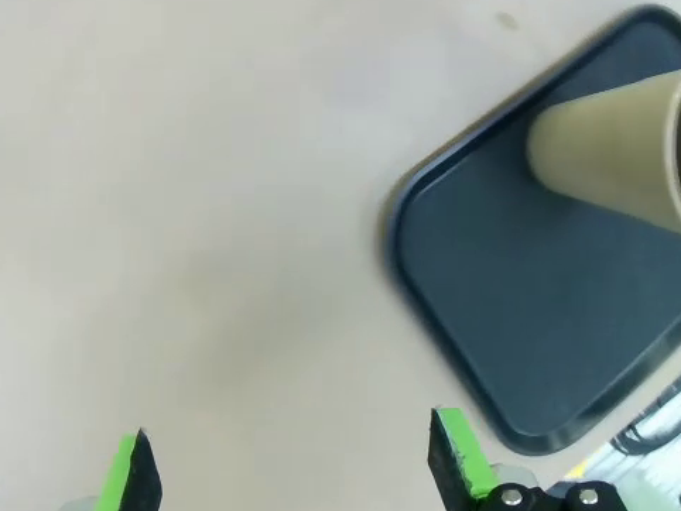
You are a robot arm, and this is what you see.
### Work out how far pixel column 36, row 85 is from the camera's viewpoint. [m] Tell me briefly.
The range from the camera to pixel column 36, row 85 is 0.289 metres.

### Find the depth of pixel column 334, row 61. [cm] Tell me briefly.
The camera is separated from pixel column 334, row 61 by 31.5 centimetres.

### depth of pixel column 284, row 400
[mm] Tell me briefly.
The depth of pixel column 284, row 400 is 355 millimetres.

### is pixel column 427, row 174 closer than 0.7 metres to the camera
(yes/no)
Yes.

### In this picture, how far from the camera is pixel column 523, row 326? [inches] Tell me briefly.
Measured from the camera, pixel column 523, row 326 is 14.4 inches away.

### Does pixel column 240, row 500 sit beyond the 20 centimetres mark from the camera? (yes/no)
Yes.

